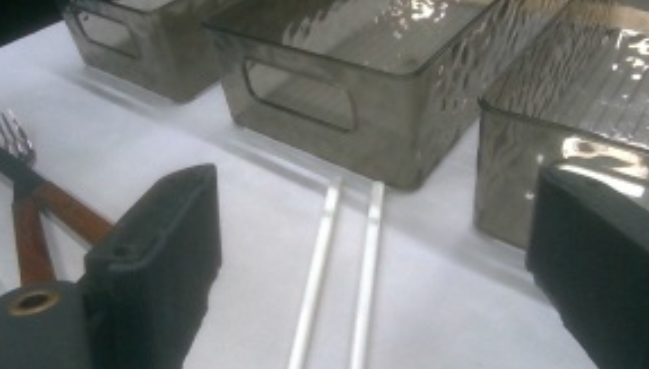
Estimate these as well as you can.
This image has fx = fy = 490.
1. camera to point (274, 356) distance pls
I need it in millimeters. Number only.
215
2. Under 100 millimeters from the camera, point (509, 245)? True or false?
false
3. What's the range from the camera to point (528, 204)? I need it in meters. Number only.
0.219
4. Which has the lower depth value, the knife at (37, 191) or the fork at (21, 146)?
knife
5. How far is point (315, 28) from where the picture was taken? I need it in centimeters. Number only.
39.1
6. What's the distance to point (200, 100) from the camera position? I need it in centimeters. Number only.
38.4
